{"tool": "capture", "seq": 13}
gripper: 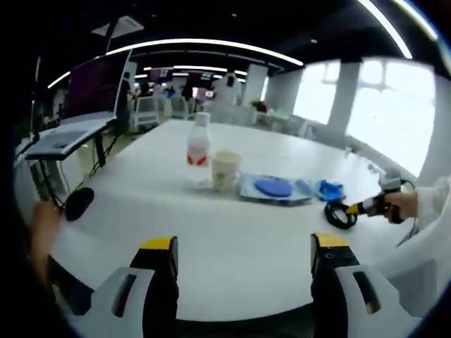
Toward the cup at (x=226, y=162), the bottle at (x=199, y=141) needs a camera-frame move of 5.3 cm to the right, 4.2 cm down and 4.7 cm forward.
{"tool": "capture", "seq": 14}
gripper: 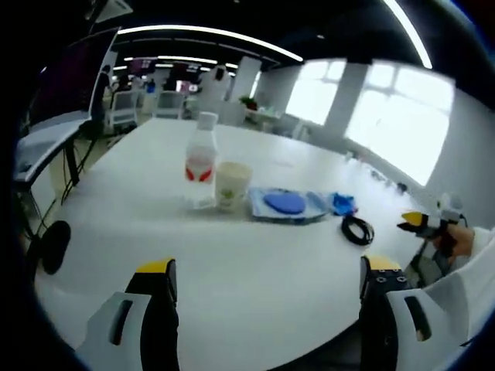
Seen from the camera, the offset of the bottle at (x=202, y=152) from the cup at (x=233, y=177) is 4.5 cm to the left, 3.8 cm up and 3.5 cm back.
